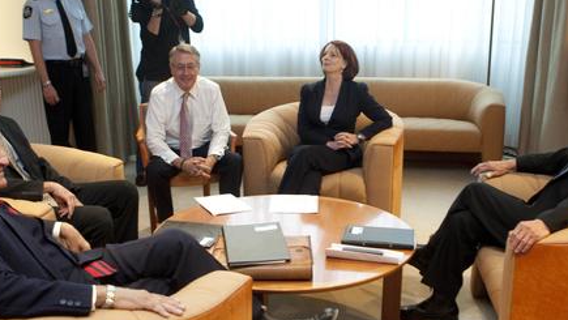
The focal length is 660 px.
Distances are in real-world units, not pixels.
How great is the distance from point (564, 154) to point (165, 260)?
1.78 meters

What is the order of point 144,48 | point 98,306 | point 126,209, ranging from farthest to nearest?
point 144,48
point 126,209
point 98,306

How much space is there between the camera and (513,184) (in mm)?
2916

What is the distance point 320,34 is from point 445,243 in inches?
121

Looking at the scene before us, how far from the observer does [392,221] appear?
2816mm

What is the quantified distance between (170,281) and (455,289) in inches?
48.3

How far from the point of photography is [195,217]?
2849mm

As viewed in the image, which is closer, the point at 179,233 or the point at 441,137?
the point at 179,233

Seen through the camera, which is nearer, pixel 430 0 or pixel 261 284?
pixel 261 284

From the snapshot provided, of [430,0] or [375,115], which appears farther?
[430,0]

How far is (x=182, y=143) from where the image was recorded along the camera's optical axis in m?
3.62

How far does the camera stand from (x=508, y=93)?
5254 millimetres

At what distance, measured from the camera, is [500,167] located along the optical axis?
2.96m

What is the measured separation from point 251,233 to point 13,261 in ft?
3.23

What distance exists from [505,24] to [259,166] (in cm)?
266

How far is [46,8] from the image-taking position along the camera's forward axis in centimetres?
427

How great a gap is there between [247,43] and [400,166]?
238 cm

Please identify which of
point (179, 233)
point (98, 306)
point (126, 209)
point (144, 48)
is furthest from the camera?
point (144, 48)

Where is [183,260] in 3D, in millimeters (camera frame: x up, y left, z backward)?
(-323, 323, -2124)

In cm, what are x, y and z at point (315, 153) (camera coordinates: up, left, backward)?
(3, -17, -351)

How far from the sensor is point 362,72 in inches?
214

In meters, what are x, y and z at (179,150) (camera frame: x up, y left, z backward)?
(0.05, 0.58, -3.64)

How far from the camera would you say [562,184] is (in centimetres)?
259
